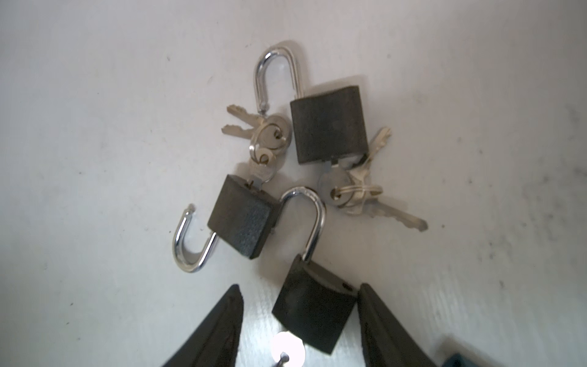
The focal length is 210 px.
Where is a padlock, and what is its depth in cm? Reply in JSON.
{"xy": [316, 298], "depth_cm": 9.1}
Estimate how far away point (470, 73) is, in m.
0.09
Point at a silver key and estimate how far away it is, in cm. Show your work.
Pixel: (261, 170)
Endpoints: (260, 147), (265, 182)
Apparent size = sqrt((265 - 260)**2 + (182 - 147)**2) = 35 px
Physical size ~ 1.8 cm
Distance = focal length * physical size / apparent size = 210 * 1.8 / 35 = 10.8 cm
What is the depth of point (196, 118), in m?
0.12
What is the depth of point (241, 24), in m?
0.12
